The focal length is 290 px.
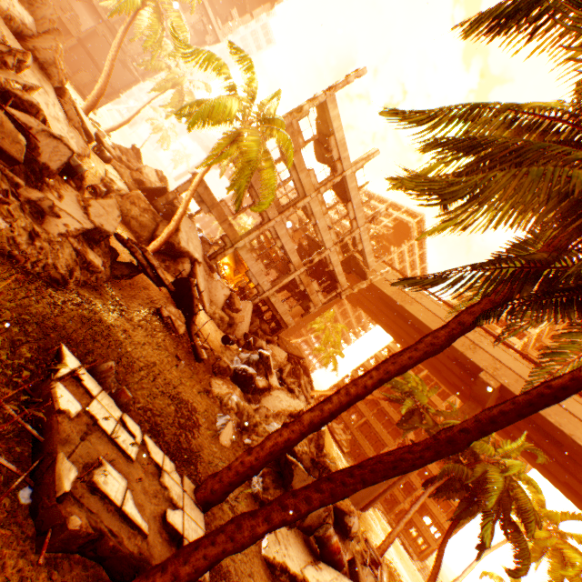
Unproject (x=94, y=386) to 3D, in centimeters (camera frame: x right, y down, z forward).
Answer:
(-341, 164, 504)

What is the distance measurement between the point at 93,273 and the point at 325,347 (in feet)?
128

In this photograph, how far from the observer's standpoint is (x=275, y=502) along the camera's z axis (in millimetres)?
2924

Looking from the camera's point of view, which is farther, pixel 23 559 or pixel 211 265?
pixel 211 265

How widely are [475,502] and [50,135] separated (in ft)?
85.4

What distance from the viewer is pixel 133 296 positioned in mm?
9570

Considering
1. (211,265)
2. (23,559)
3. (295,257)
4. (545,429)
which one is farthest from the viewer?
(545,429)

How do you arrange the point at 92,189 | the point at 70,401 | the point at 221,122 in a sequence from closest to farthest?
1. the point at 70,401
2. the point at 221,122
3. the point at 92,189

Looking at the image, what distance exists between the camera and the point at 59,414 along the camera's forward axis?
3.76 meters

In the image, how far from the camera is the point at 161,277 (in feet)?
33.3

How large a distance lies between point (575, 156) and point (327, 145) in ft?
62.9

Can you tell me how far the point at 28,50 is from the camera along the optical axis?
1033 centimetres

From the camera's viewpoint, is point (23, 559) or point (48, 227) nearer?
point (23, 559)

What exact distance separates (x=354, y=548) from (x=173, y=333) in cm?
1132

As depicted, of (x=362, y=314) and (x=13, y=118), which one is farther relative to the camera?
(x=362, y=314)

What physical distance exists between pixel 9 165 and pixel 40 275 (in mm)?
2237

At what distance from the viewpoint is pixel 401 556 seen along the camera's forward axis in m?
29.5

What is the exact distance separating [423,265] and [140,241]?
72.9 metres

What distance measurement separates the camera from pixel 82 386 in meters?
4.75

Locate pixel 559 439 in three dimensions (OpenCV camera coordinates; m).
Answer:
(21.18, 11.72, 22.94)

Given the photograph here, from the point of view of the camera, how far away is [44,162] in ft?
23.4

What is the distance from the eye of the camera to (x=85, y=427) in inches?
162

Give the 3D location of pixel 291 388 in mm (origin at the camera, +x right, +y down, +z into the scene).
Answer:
(22, 4750, 14141)
